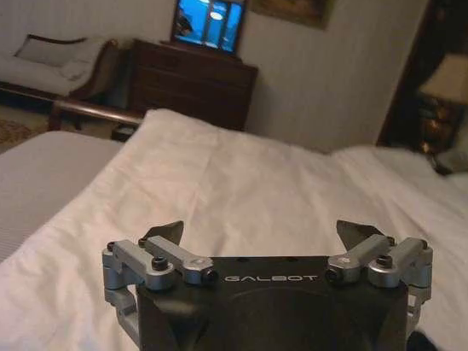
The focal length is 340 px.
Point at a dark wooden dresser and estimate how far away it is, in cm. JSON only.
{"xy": [204, 86], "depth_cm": 312.6}
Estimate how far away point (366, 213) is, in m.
1.117
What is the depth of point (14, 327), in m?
0.471
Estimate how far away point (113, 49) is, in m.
2.868
